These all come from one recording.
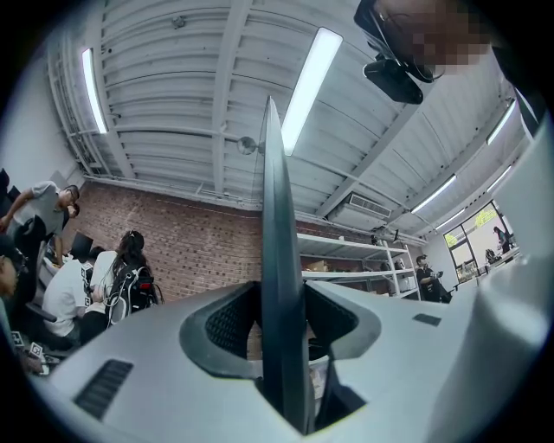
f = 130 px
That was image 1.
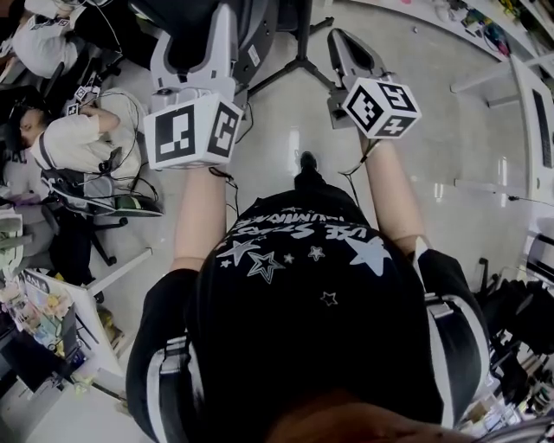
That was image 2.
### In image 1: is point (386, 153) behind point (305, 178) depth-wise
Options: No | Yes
No

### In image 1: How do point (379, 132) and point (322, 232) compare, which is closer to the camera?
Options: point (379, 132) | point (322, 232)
point (379, 132)

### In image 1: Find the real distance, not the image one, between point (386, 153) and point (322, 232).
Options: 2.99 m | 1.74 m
1.74 m

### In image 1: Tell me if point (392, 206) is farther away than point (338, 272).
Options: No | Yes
Yes

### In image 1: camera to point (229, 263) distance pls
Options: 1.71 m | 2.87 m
1.71 m

